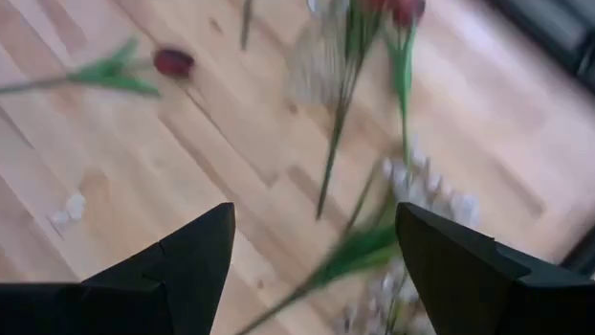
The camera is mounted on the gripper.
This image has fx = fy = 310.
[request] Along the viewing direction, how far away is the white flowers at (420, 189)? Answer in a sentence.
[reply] Its depth is about 14.1 inches.
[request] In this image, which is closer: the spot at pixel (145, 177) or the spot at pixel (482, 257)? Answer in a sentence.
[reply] I'd say the spot at pixel (482, 257).
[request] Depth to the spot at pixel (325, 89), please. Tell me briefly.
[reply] 14.7 inches.
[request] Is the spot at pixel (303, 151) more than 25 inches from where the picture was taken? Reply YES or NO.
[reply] NO.
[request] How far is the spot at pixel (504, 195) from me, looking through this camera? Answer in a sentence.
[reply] I'd estimate 14.1 inches.
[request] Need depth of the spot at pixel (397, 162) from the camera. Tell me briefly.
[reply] Roughly 14.3 inches from the viewpoint.
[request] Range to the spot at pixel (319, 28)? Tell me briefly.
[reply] About 15.2 inches from the camera.
